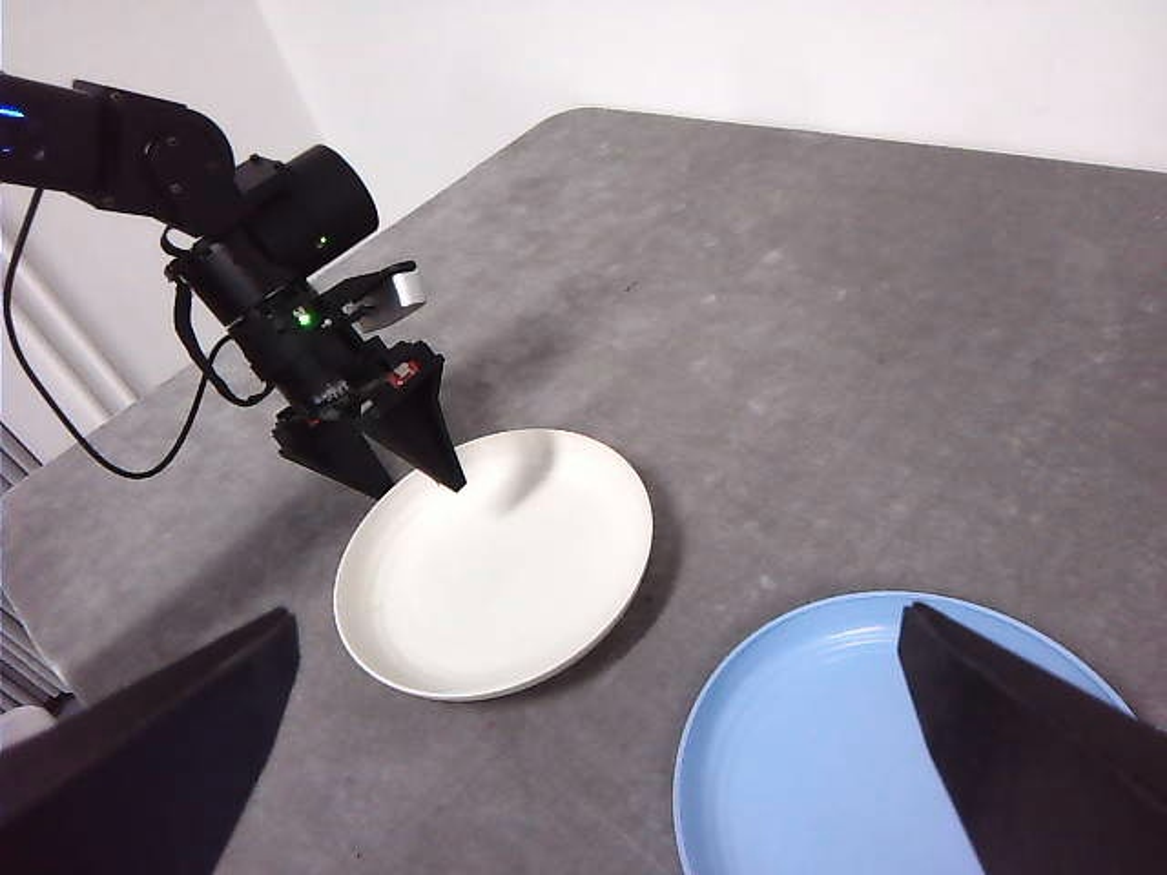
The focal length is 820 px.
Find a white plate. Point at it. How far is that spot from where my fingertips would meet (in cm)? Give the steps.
Where the fingertips would meet: pixel (604, 632), depth ≈ 12.3 cm
White plate: pixel (476, 591), depth ≈ 50.0 cm
Forward = object depth − fingertip depth = 50.0 − 12.3 = 37.7 cm
Right of the fingertips ≈ -7.5 cm
Down from the fingertips ≈ 6.6 cm
Total distance = √(forward² + right² + down²) = √(37.7² + (-7.5)² + 6.6²) = 39.0 cm
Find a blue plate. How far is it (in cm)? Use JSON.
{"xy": [805, 775], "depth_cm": 38.1}
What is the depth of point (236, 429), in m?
0.69
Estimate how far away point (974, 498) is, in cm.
47.2
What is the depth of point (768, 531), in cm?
48.9
